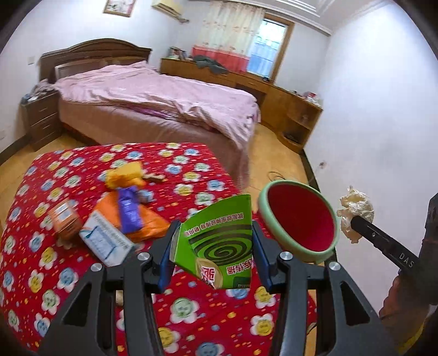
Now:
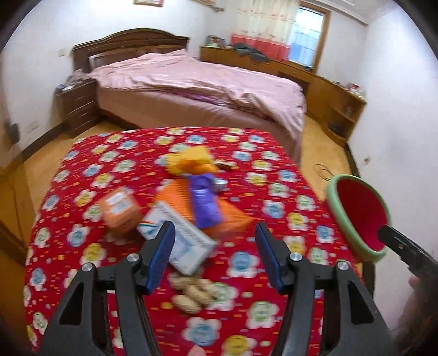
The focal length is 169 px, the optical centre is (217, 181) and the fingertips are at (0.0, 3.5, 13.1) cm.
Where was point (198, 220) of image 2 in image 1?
[122, 226]
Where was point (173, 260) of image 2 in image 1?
[104, 259]
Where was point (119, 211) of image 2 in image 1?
[63, 219]
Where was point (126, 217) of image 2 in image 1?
[66, 224]
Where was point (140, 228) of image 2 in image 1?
[81, 234]
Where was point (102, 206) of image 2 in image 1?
[53, 216]
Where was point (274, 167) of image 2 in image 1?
[203, 178]
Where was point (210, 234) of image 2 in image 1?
[135, 238]
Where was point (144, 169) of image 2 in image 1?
[88, 183]
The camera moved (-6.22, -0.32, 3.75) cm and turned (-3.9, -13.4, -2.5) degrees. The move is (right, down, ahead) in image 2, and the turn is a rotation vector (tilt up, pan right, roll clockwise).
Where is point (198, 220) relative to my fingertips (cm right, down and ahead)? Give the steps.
In image 1: (122, 226)
Lens distortion: too large to triangulate
Estimated depth: about 20.4 cm
Right of the camera: about -2.3 cm
Down from the camera: about 4.9 cm
Offset = (right, down, depth) - fingertips = (-2.3, 4.9, 20.4) - (0.0, 3.5, 13.1) = (-2.3, 1.4, 7.3) cm
Is that point where the fingertips would close? no
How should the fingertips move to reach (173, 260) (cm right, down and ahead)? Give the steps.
In image 1: (104, 259)
Lens distortion: too large to triangulate
Estimated depth: about 17.1 cm
Right of the camera: about -4.9 cm
Down from the camera: about 8.9 cm
Offset = (right, down, depth) - fingertips = (-4.9, 8.9, 17.1) - (0.0, 3.5, 13.1) = (-4.9, 5.4, 4.0) cm
Is that point where the fingertips would close? no
